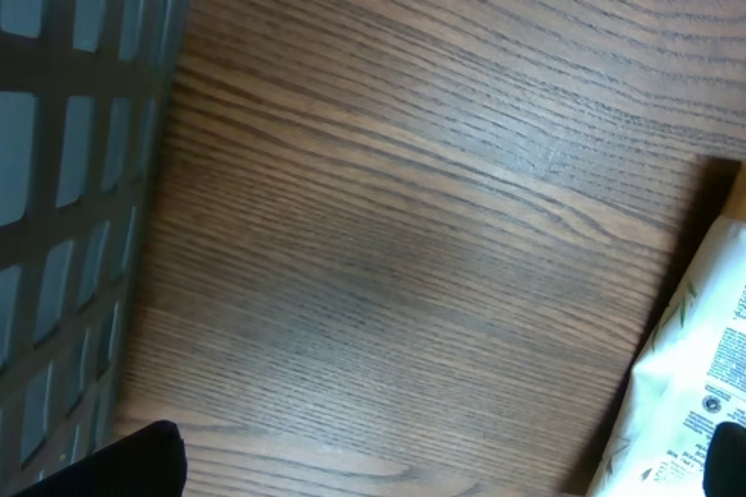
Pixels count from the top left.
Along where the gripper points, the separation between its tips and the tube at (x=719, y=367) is 12.3 cm.
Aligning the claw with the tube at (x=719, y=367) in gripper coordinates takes 13.7 cm to the right and 7.2 cm down.
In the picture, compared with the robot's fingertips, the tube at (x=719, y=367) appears higher.
